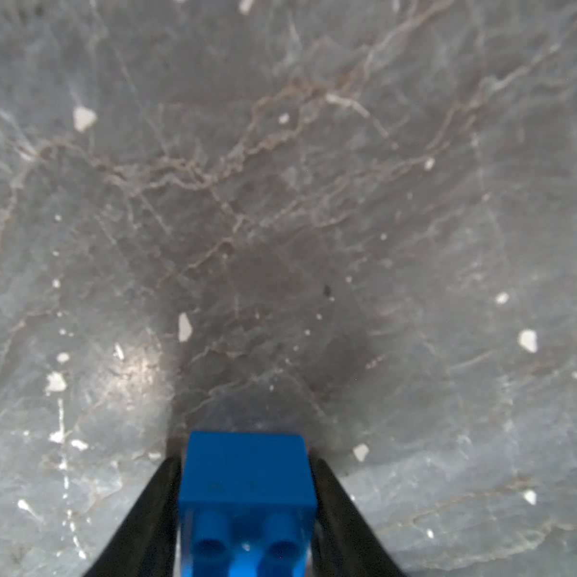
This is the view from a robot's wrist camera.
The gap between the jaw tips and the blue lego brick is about 0.9 in.
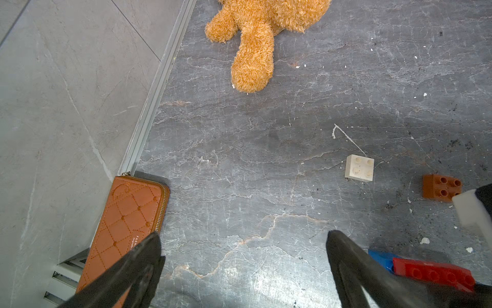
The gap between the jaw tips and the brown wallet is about 10.3 in.
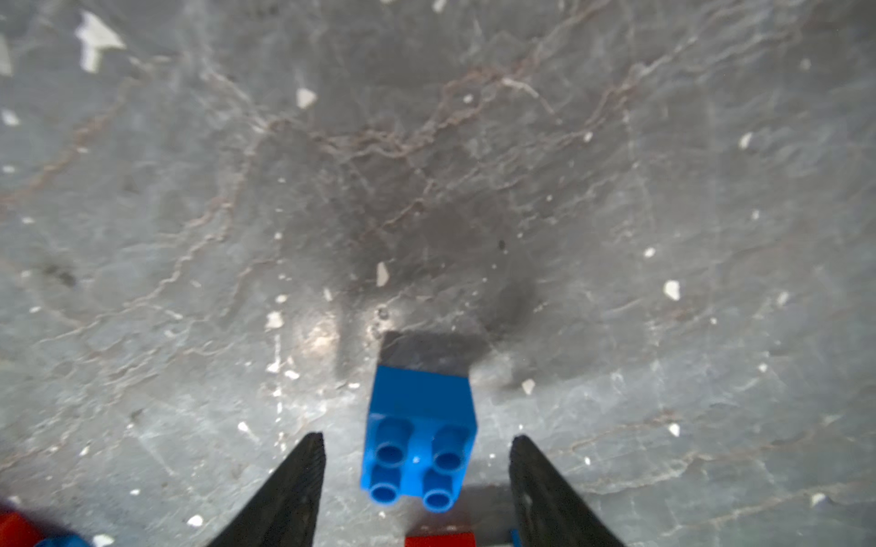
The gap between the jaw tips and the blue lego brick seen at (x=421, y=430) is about 0.5 in.
